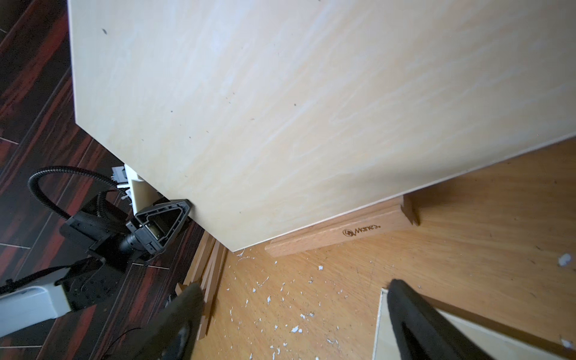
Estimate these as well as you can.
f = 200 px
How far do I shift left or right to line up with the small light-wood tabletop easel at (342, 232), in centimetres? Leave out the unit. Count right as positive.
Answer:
5.6
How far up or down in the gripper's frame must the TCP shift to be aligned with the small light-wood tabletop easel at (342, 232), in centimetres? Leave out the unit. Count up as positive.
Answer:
-6.7
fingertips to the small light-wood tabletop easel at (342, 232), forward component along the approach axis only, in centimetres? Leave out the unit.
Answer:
12.2
